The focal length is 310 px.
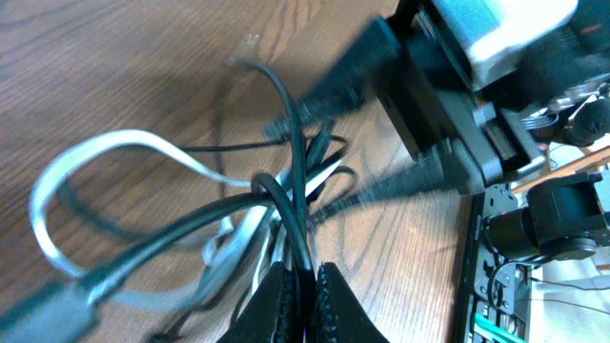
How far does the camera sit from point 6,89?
0.30m

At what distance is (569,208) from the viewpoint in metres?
0.34

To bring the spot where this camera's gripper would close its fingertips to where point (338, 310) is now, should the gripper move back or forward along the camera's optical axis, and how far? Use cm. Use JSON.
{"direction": "back", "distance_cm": 3.0}

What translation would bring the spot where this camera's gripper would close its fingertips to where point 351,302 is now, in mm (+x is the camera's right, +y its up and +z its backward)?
(11, 5, 27)

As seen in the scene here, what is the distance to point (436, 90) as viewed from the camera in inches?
5.38

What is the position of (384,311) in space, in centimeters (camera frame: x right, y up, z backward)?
(9.1, -16.5, -36.5)

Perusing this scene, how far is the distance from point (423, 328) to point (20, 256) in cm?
41.7

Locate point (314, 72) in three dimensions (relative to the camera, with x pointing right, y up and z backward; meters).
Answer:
(0.010, 0.156, -0.487)

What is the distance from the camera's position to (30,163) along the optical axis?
11.22 inches

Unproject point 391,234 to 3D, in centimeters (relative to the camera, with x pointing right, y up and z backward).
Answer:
(11.2, -8.4, -41.5)

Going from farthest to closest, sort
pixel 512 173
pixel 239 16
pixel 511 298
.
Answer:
pixel 239 16 → pixel 511 298 → pixel 512 173

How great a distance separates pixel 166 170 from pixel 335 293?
30.6cm

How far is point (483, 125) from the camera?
0.445ft

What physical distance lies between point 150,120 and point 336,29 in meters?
0.37

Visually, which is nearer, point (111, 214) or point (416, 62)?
point (416, 62)

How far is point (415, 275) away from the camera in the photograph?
403 millimetres

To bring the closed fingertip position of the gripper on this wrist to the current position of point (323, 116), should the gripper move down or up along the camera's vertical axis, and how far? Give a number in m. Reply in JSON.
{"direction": "up", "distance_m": 0.065}

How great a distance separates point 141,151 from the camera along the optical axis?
33.1cm

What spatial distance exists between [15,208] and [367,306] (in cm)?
35.9

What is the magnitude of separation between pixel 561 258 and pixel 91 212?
511mm

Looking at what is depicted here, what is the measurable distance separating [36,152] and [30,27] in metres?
0.16

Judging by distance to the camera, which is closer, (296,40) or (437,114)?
(437,114)

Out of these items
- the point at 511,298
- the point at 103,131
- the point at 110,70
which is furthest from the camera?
the point at 511,298

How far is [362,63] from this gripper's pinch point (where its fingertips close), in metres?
0.10

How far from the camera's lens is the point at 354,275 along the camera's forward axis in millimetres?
369

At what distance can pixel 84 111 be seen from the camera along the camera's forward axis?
0.32 metres

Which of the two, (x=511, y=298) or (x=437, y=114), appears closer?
(x=437, y=114)
